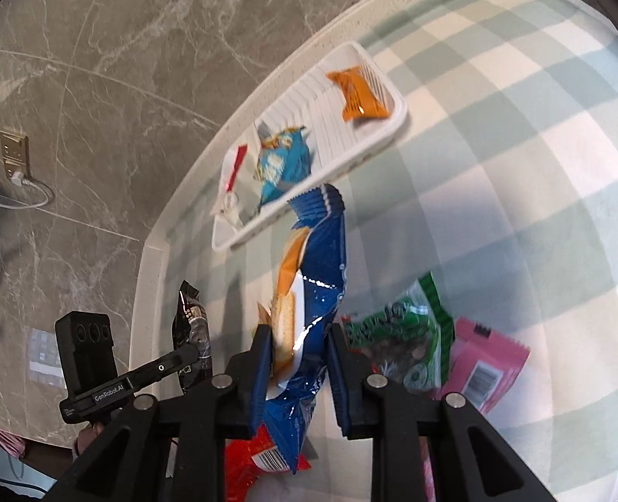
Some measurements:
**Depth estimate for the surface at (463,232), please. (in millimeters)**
144

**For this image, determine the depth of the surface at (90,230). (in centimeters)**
53.4

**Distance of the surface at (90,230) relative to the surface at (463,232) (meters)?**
0.792

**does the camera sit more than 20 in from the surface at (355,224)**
nope

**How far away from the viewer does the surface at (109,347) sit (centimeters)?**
22.9

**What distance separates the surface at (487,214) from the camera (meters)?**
0.134

